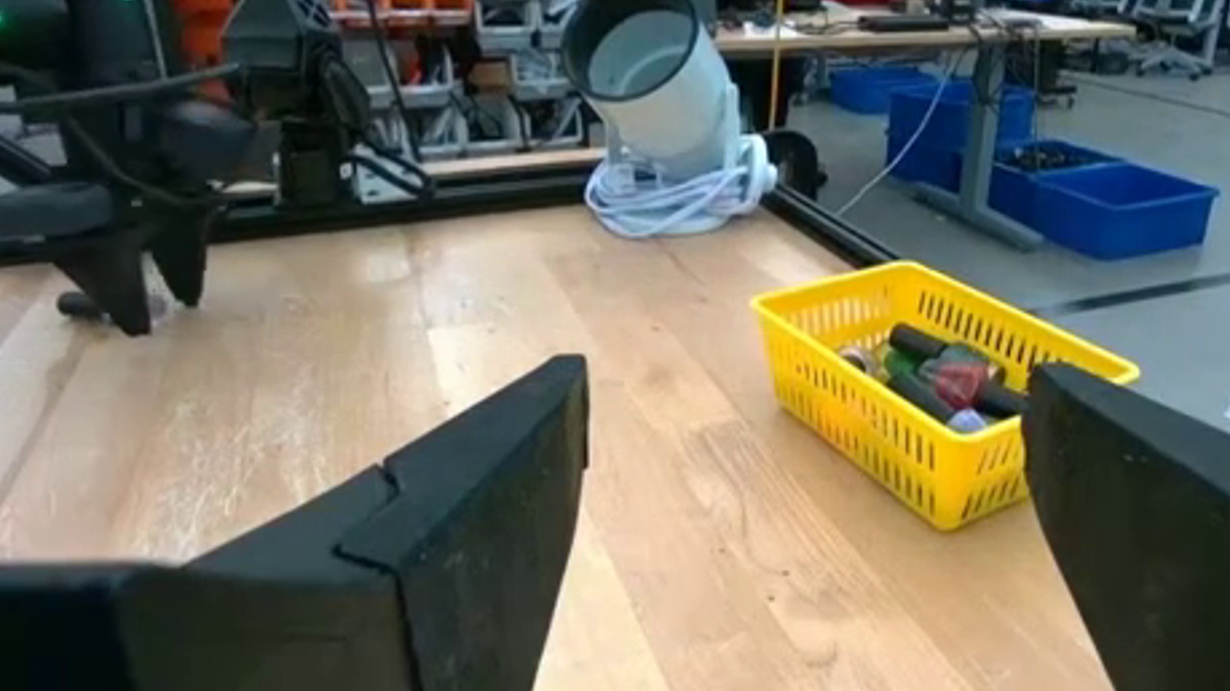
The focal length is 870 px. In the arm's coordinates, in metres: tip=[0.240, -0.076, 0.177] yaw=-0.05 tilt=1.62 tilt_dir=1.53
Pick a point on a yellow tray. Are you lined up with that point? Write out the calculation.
Yellow tray: pixel (952, 475)
Where the gripper would land, going straight down: below the picture
Gap right in the picture ≈ 0.083 m
Gap up in the picture ≈ 0.200 m
Picture right, in the arm's axes = (cos(yaw), sin(yaw)) = (cos(-0.05), sin(-0.05)) = (0.999, -0.050)
Picture up, in the arm's axes = (-sin(yaw), cos(yaw)) = (0.050, 0.999)
Move = gap right × picture right + gap up × picture up = 0.083 × (0.999, -0.050) + 0.200 × (0.050, 0.999) = (0.093, 0.196) m
New position = tip + move = (0.240, -0.076) + (0.093, 0.196) = (0.333, 0.120) m
Distance to move = √(0.093² + 0.196²) = 0.217 m
Lined up (within 0.02 m)? 0.217 ≥ 0.02, so no
